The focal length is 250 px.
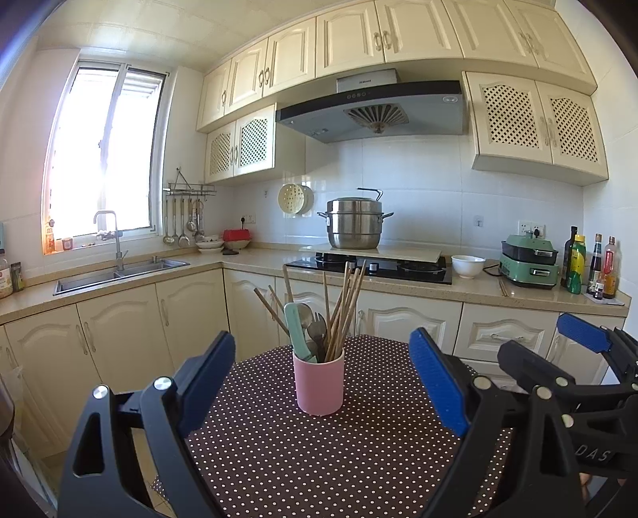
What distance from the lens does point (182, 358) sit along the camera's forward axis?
3.607ft

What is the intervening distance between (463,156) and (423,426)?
132.3 cm

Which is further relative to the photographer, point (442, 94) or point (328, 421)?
point (442, 94)

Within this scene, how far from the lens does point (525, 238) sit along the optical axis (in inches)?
27.97

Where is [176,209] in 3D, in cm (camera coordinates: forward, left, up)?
(153.9, 105.6, 41.7)

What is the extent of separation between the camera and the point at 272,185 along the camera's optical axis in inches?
70.13

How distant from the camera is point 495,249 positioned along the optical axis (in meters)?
1.095

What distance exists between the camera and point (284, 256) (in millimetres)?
1452

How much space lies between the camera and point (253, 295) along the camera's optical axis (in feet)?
4.067

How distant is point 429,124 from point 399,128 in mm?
188

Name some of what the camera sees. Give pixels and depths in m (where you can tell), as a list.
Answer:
- mint-handled utensil (294,331): 0.372 m
- white bowl (467,265): 0.855 m
- steel pot (354,223): 1.124 m
- pink cup (318,381): 0.341 m
- table (359,458): 0.258 m
- stove (371,269)

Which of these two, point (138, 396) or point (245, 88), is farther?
point (245, 88)

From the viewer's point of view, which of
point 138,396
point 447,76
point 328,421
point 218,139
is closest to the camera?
point 138,396

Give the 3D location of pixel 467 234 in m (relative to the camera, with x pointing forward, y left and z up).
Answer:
(1.166, -0.803, 0.175)

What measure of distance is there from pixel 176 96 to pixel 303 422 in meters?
2.146

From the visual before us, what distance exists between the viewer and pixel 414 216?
130.6 cm

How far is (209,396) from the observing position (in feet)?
0.276

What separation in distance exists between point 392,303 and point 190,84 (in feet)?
7.057
